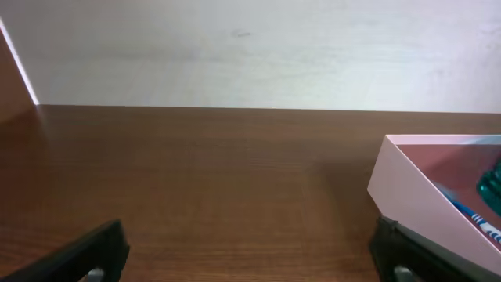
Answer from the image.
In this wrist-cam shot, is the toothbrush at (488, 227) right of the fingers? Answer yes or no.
Yes
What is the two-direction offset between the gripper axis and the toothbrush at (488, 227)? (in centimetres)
It's 27.9 centimetres right and 14.9 centimetres down in the gripper's frame.
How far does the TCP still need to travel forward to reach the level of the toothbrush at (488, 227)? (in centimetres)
It's 15.1 centimetres.
